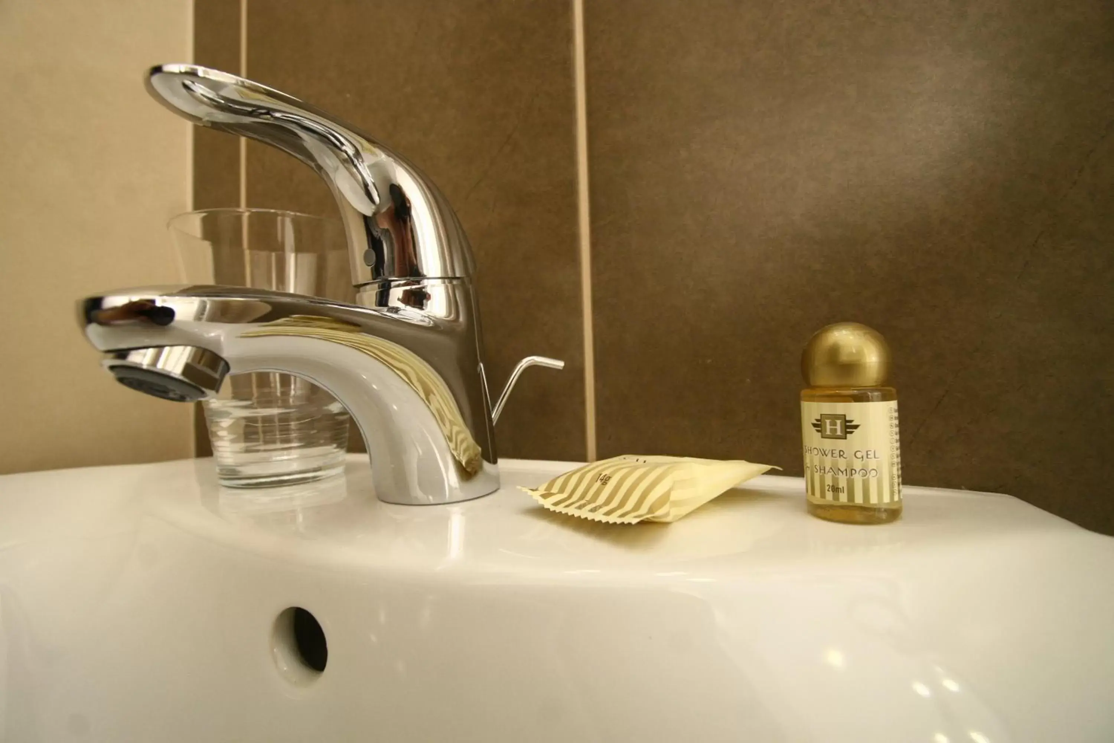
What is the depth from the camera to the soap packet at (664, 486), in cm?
26.2
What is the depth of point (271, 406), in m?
0.393
